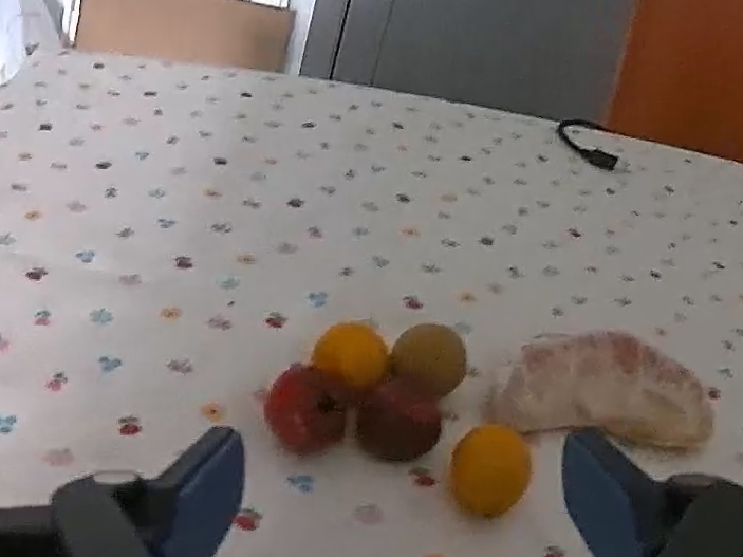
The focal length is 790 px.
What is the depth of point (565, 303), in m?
0.334
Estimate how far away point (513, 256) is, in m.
0.360
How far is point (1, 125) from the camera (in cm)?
33.8
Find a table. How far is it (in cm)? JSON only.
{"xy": [164, 227], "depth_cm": 30.5}
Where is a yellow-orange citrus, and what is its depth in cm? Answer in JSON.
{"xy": [491, 470], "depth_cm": 21.6}
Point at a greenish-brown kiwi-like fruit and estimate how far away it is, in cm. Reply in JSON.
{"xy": [430, 359], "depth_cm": 25.2}
